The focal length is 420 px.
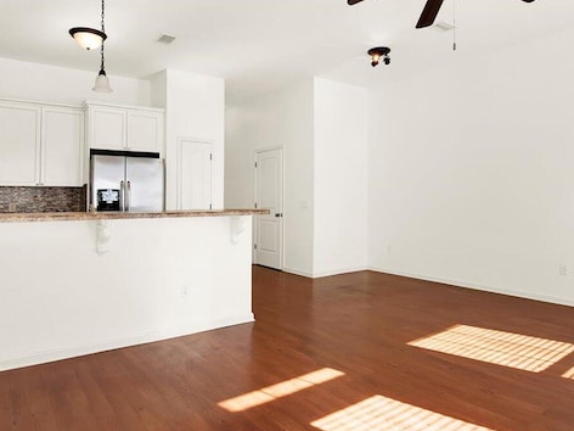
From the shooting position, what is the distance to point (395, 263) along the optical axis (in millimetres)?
6905

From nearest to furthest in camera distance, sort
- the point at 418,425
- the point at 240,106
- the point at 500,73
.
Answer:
the point at 418,425 → the point at 500,73 → the point at 240,106

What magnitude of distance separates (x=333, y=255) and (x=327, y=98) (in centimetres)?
256

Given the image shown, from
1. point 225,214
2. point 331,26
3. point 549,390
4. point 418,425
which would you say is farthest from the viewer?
point 331,26

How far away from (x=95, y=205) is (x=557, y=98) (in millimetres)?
5831

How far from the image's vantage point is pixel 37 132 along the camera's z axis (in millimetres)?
5398

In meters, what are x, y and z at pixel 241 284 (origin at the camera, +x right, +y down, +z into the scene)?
(-0.45, 0.68, 4.16)

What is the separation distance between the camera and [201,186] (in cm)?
633

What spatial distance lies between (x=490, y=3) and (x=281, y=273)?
4795 millimetres

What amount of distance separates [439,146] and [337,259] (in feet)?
7.84

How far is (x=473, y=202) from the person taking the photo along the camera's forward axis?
19.2ft

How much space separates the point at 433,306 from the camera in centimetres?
490

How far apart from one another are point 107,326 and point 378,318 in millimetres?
2607

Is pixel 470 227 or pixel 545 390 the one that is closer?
pixel 545 390

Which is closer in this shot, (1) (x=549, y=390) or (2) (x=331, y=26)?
(1) (x=549, y=390)

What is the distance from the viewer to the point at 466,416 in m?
2.41

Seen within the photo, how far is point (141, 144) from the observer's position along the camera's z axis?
5838 mm

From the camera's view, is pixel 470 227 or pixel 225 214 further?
pixel 470 227

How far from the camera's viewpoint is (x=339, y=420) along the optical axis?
2.35 m

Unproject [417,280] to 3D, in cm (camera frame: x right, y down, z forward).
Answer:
(200, 99, 644)

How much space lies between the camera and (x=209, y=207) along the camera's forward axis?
6422mm

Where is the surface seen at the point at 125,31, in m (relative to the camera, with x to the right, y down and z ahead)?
(-1.82, -2.08, 4.64)

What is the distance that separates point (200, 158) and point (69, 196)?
1903mm
